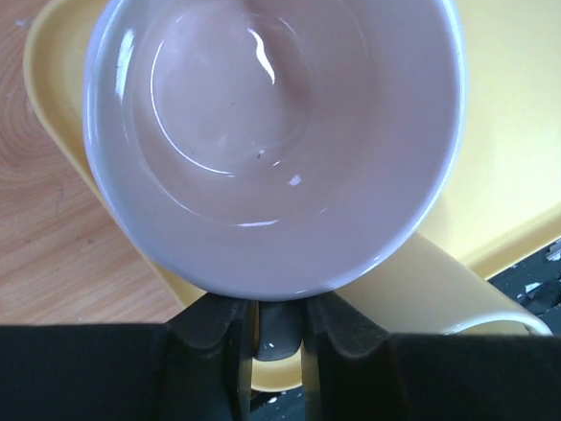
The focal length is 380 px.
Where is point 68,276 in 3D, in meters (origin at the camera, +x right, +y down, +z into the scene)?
(-0.100, 0.031, 0.174)

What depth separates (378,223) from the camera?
0.11 metres

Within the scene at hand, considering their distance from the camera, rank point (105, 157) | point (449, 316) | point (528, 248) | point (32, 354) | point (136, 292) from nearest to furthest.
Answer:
1. point (32, 354)
2. point (105, 157)
3. point (449, 316)
4. point (136, 292)
5. point (528, 248)

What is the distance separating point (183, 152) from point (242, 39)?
47 mm

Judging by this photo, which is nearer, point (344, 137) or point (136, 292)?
point (344, 137)

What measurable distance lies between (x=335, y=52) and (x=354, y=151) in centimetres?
3.5

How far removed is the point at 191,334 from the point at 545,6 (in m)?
0.22

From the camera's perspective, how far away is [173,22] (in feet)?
0.42

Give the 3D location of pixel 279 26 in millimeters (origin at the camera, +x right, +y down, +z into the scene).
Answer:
(0, -68, 139)

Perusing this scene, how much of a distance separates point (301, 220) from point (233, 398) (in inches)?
2.32

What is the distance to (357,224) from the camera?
0.372ft

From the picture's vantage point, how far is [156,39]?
126mm

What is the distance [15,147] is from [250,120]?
9.5cm

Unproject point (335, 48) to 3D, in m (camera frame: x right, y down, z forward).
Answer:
(0.019, -0.056, 0.129)

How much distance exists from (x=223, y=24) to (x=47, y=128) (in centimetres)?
7.5

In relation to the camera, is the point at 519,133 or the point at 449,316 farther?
the point at 519,133

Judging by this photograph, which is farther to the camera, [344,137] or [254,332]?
[344,137]

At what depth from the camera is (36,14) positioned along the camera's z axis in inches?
5.31

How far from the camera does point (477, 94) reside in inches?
7.62

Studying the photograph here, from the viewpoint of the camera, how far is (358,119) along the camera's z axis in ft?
0.42

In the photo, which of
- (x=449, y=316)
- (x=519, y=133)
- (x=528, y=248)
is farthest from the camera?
(x=528, y=248)

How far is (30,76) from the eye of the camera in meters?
0.13

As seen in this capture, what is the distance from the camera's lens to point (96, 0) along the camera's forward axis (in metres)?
0.13
